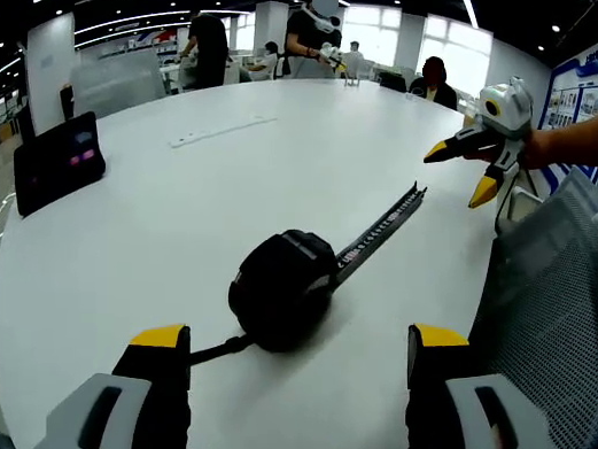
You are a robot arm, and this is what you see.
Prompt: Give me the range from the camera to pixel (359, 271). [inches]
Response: 10 inches

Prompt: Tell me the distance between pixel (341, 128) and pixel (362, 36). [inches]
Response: 231 inches

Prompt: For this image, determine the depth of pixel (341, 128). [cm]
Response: 61 centimetres

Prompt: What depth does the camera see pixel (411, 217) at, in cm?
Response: 33 centimetres

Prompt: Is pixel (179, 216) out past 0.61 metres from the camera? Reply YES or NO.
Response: NO

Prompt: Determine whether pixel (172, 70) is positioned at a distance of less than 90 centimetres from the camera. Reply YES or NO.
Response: NO

